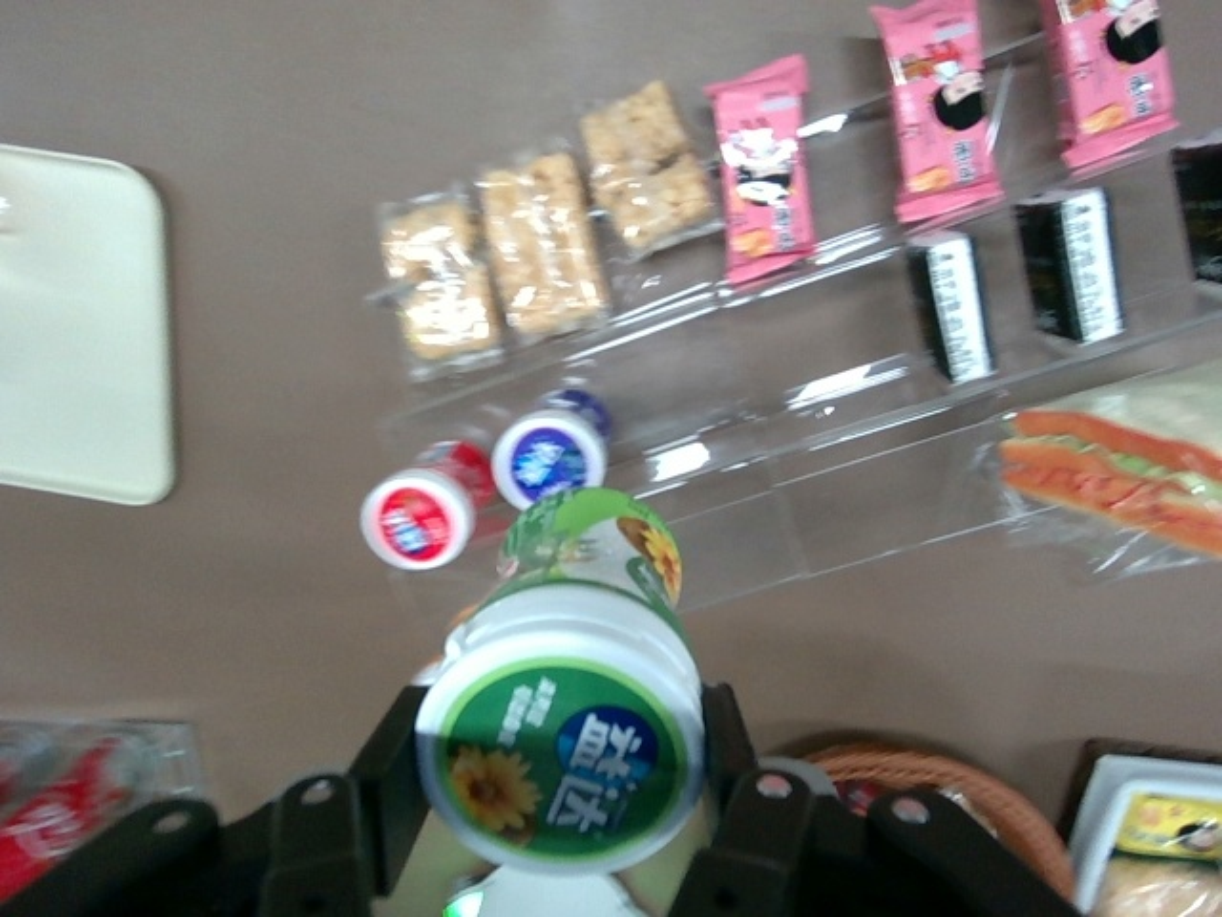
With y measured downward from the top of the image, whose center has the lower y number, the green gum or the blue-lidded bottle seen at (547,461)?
the blue-lidded bottle
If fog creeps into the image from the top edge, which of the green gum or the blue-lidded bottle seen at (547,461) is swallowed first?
the blue-lidded bottle
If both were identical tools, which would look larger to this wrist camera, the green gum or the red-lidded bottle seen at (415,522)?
the green gum
